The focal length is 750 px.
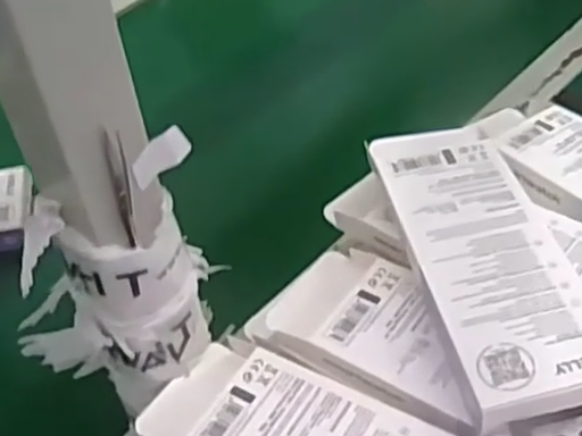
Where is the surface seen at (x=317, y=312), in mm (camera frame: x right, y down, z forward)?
(15, 52, 404)

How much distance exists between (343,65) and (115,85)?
2.142 feet

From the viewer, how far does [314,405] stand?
0.349 metres

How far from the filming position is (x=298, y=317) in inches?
15.87

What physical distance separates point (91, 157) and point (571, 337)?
0.723ft

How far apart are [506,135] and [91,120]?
288 mm

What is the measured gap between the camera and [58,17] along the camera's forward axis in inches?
9.86

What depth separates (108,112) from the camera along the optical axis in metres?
0.286

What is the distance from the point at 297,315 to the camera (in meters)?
0.406

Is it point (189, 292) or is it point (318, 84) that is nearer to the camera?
point (189, 292)

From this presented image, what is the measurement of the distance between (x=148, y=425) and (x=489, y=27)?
90.8cm

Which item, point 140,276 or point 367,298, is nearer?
point 140,276

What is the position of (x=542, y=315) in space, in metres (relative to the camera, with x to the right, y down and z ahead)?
(0.116, 0.045, 0.343)

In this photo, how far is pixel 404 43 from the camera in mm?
978

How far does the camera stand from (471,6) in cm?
104.0

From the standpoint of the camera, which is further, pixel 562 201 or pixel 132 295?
pixel 562 201

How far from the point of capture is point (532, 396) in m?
0.316

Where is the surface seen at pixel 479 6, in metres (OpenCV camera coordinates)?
(0.258, -0.288, 1.056)

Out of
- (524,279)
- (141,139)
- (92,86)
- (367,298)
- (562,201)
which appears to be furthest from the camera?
(562,201)

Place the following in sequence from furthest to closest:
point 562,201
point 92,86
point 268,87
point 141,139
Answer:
point 268,87 → point 562,201 → point 141,139 → point 92,86

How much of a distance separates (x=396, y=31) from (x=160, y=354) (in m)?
0.683

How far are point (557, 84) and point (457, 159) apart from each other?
1.005 ft

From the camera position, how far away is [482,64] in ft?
3.729
